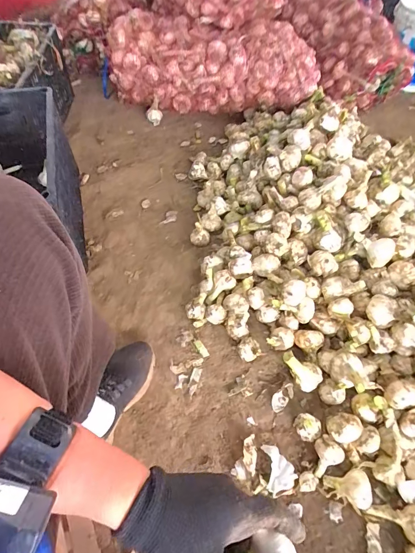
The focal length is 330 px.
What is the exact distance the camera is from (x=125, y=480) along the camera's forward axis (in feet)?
0.830

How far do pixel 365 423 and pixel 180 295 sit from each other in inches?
17.47

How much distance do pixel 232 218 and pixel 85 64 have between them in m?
1.000

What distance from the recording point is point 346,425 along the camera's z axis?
573 mm

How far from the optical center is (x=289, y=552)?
0.911 feet

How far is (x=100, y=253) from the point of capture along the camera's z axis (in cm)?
82.5

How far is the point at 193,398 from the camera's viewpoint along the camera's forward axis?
2.082 ft

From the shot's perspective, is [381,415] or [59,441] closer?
[59,441]

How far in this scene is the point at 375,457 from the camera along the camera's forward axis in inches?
22.67

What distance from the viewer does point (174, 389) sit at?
25.43 inches

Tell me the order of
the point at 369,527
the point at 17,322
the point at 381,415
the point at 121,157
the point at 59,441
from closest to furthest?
the point at 59,441 < the point at 17,322 < the point at 369,527 < the point at 381,415 < the point at 121,157

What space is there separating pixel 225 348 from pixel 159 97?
2.896 feet

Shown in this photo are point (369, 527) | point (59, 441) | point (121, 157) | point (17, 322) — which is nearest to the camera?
point (59, 441)

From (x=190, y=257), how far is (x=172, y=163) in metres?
0.379

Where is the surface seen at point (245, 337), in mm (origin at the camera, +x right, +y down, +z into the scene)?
(78, 126, 679)

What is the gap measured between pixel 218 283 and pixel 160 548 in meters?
0.527

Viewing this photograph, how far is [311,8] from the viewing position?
1.287 m

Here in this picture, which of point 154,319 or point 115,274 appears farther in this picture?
point 115,274

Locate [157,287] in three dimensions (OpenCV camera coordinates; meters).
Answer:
(-0.113, 0.026, 0.749)

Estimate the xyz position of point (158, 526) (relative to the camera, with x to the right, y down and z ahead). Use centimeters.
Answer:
(-3.6, 18.2, 24.0)

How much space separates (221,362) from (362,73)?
3.842 feet

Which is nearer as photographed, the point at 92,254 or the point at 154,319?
the point at 154,319

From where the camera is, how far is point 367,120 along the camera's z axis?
130.0 cm
